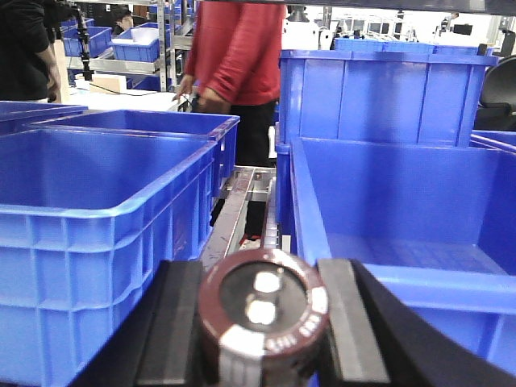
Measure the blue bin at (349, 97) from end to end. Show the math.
Physical size ≈ 31.2 cm
Opposite edges: (280, 96), (477, 100)
Size in the image = √((477 - 280)² + (100 - 96)²) = 197 px
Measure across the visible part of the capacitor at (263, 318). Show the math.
Physical size ≈ 2.6 cm
Opposite edges: (200, 318), (327, 318)
Size in the image = 327 - 200 = 127 px
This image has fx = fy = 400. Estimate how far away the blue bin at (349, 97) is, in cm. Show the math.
Distance = focal length · physical size / size in the image = 400 · 31.2 / 197 = 63.4 cm
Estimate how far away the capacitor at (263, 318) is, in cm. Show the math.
Distance = focal length · physical size / size in the image = 400 · 2.6 / 127 = 8.2 cm
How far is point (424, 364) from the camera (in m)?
0.067
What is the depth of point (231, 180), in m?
1.103
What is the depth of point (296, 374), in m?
0.081
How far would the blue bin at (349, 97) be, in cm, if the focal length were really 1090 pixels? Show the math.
Distance = focal length · physical size / size in the image = 1090 · 31.2 / 197 = 172.6 cm
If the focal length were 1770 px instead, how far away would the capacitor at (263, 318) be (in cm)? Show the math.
Distance = focal length · physical size / size in the image = 1770 · 2.6 / 127 = 36.2 cm
